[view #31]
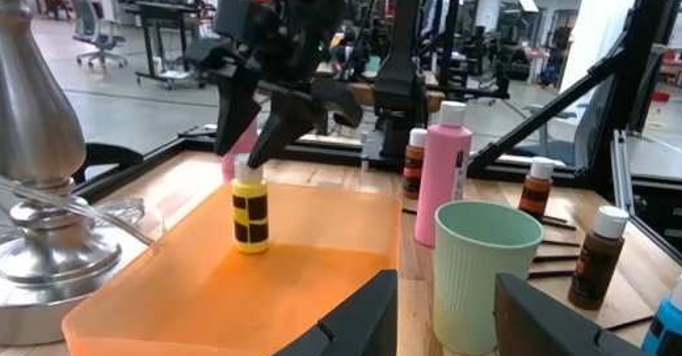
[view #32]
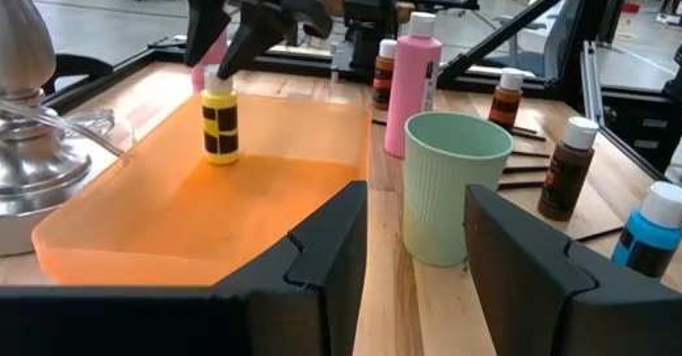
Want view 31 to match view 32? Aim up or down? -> down
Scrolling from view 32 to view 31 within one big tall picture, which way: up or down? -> up
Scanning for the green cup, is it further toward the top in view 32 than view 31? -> yes
